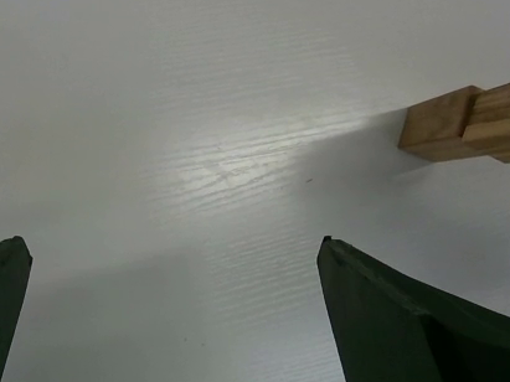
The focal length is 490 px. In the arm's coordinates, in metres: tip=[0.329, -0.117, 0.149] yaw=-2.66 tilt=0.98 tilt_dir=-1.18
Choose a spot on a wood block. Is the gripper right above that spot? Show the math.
Wood block: at (434, 122)
Going straight down, the gripper lands at: (148, 246)
Error right in the image ≈ 0.165 m
Error up in the image ≈ 0.070 m
Image right, in the arm's axes = (cos(yaw), sin(yaw)) = (cos(-2.66), sin(-2.66)) = (-0.886, -0.463)
Image up, in the arm's axes = (-sin(yaw), cos(yaw)) = (0.463, -0.886)
Move = error right × image right + error up × image up = 0.165 × (-0.886, -0.463) + 0.070 × (0.463, -0.886) = (-0.114, -0.138) m
Goal = tip + move = (0.329, -0.117) + (-0.114, -0.138) = (0.215, -0.255) m
Distance to move = √((-0.114)² + (-0.138)²) = 0.179 m
Lined up (within 0.02 m)? 0.179 ≥ 0.02, so no
